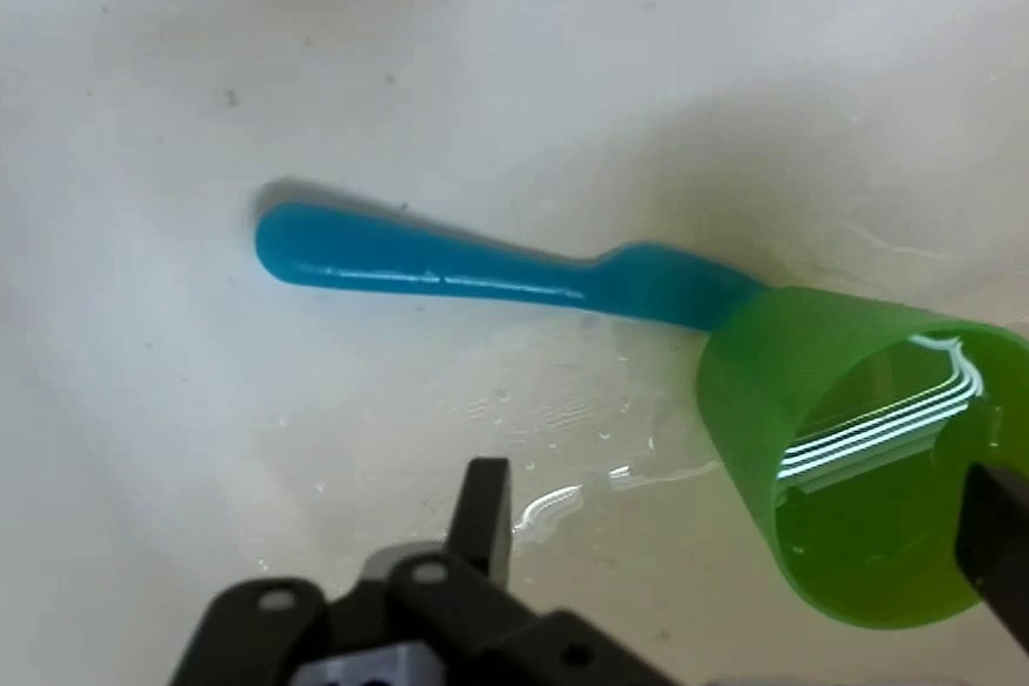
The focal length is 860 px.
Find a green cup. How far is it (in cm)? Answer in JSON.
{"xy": [868, 395], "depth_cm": 23.3}
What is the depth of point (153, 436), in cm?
24.5
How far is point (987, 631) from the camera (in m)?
0.310
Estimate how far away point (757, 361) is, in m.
0.225
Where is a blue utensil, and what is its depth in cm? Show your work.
Location: (326, 246)
Opposite edges: (255, 238), (754, 295)
Apparent span = sqrt((754 - 255)^2 + (295 - 238)^2) = 502 px
Actual span ≈ 14.4 cm
Distance = focal length * actual span / apparent span = 860 * 14.4 / 502 = 24.7 cm
